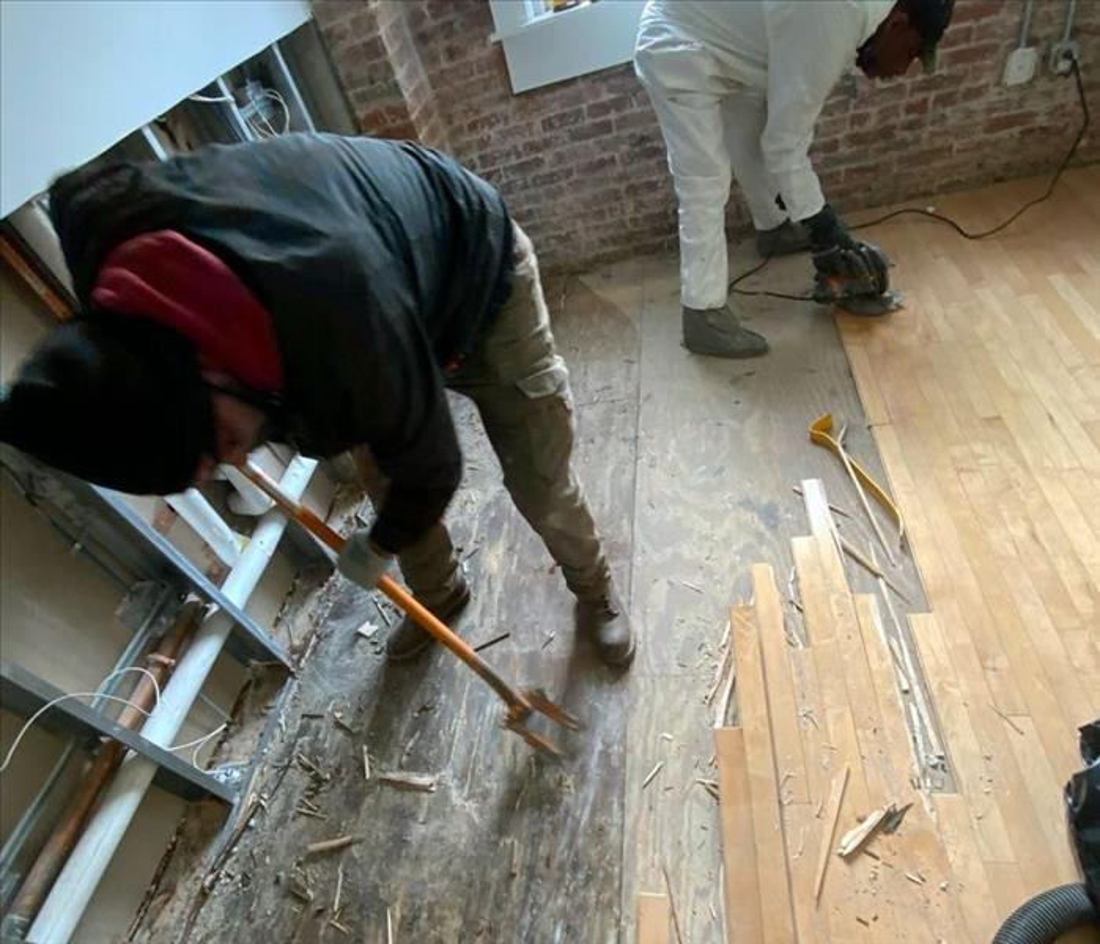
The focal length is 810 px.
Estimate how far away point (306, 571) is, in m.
2.115
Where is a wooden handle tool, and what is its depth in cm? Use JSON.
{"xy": [436, 630], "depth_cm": 147.9}
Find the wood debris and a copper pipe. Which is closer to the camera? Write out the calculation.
Wood debris: at (830, 828), depth ≈ 129.9 cm
Copper pipe: at (99, 773), depth ≈ 146.7 cm
Comparison: 129.9 < 146.7
Closer: wood debris
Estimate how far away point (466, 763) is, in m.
1.624
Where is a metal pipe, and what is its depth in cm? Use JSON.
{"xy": [159, 730], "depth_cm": 154.4}
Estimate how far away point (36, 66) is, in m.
1.366
